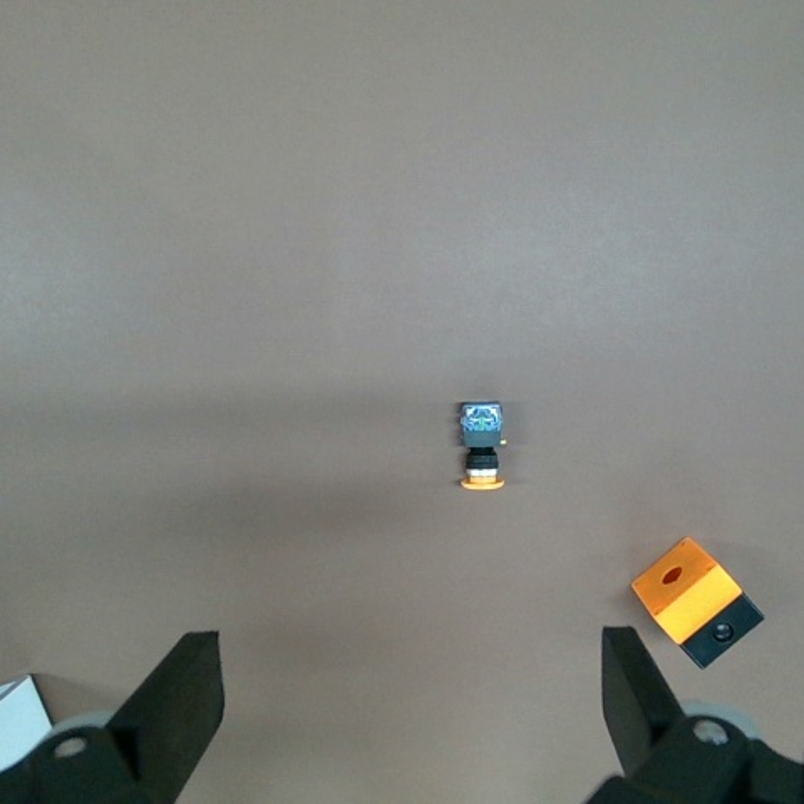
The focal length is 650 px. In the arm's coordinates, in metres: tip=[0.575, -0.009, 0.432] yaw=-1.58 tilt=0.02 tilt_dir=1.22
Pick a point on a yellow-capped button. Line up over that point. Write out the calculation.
Yellow-capped button: pixel (483, 451)
Going straight down, the gripper lands at: (447, 418)
Gap right in the image ≈ 0.032 m
Gap up in the image ≈ -0.028 m
Image right, in the arm's axes = (cos(yaw), sin(yaw)) = (cos(-1.58), sin(-1.58)) = (-0.009, -1.000)
Image up, in the arm's axes = (-sin(yaw), cos(yaw)) = (1.000, -0.009)
Move = gap right × image right + gap up × image up = 0.032 × (-0.009, -1.000) + (-0.028) × (1.000, -0.009) = (-0.028, -0.032) m
Goal = tip + move = (0.575, -0.009) + (-0.028, -0.032) = (0.547, -0.041) m
Distance to move = √((-0.028)² + (-0.032)²) = 0.043 m
Already lined up (within 0.02 m)? 0.043 ≥ 0.02, so no
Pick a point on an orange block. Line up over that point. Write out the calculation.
Orange block: pixel (689, 602)
Going straight down, the gripper lands at: (447, 418)
Gap right in the image ≈ 0.201 m
Gap up in the image ≈ -0.147 m
Image right, in the arm's axes = (cos(yaw), sin(yaw)) = (cos(-1.58), sin(-1.58)) = (-0.009, -1.000)
Image up, in the arm's axes = (-sin(yaw), cos(yaw)) = (1.000, -0.009)
Move = gap right × image right + gap up × image up = 0.201 × (-0.009, -1.000) + (-0.147) × (1.000, -0.009) = (-0.149, -0.200) m
Goal = tip + move = (0.575, -0.009) + (-0.149, -0.200) = (0.426, -0.209) m
Distance to move = √((-0.149)² + (-0.200)²) = 0.249 m
Already lined up (within 0.02 m)? 0.249 ≥ 0.02, so no
